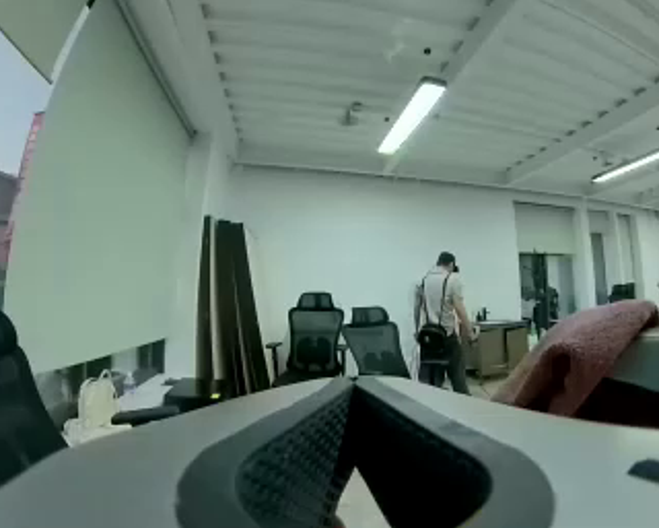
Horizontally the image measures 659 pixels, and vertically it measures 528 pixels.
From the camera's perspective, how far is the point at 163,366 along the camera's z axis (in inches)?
100.32

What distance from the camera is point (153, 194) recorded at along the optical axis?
2.09 meters

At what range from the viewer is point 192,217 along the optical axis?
8.832 feet

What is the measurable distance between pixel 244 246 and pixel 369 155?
209.8 cm

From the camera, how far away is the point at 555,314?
4.44 meters

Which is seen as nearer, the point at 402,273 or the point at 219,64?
the point at 219,64

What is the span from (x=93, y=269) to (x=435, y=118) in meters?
3.19

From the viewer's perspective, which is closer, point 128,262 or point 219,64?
point 128,262

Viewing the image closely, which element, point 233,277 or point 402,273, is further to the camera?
point 402,273

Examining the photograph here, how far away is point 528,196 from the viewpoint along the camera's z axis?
4.37m

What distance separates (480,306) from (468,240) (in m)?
0.96

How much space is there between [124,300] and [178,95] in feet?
5.24

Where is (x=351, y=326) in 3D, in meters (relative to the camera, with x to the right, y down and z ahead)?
(0.179, 0.533, 2.608)

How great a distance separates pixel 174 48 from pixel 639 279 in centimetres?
738.3

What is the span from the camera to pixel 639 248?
4.16 m

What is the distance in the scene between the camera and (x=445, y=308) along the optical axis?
9.016 feet

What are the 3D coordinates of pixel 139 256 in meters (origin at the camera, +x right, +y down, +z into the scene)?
(-1.298, -0.026, 1.959)

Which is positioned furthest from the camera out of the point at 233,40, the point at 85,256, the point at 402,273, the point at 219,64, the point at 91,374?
the point at 402,273

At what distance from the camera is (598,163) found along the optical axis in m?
3.42

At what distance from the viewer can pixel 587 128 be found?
8.551ft

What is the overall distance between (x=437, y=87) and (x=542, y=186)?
3.56 m

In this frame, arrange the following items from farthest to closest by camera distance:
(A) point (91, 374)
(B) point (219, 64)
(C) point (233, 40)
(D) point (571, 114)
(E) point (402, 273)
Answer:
(E) point (402, 273) → (D) point (571, 114) → (B) point (219, 64) → (C) point (233, 40) → (A) point (91, 374)

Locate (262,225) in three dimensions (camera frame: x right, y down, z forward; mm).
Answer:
(-823, -459, 3746)
